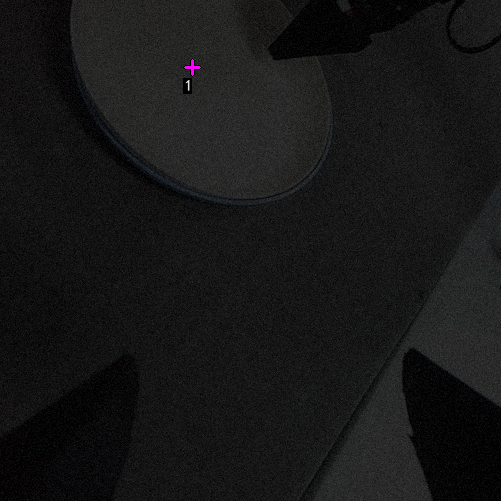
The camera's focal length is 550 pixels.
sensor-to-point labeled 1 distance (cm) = 42.1
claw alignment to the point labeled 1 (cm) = 6.2 left; 4.5 up
